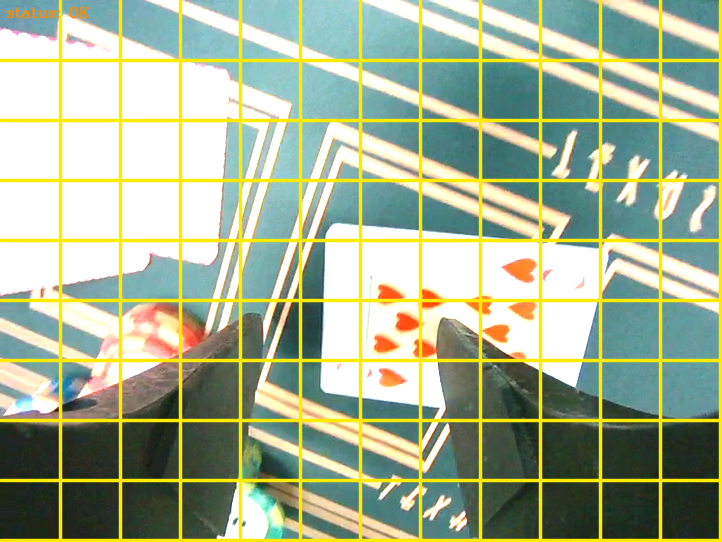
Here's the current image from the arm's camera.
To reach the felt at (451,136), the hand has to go right.
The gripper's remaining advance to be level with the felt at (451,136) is 33 millimetres.
